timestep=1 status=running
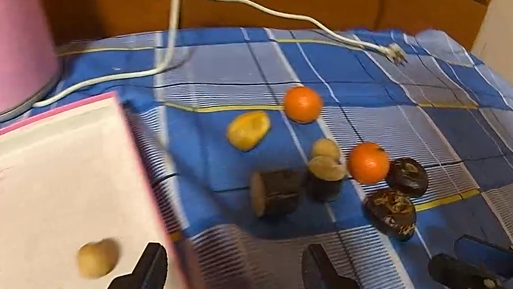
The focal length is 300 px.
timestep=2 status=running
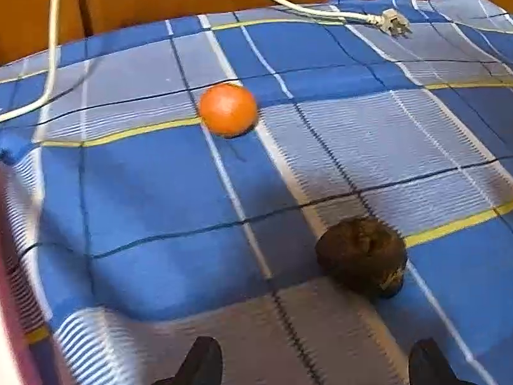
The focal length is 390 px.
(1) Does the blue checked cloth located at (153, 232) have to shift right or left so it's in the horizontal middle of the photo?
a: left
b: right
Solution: b
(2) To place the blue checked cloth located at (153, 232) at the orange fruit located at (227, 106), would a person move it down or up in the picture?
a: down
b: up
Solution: b
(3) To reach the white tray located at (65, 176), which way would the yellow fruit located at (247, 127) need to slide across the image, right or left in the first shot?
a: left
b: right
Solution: a
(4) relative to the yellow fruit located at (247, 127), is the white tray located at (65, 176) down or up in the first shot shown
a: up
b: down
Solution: b
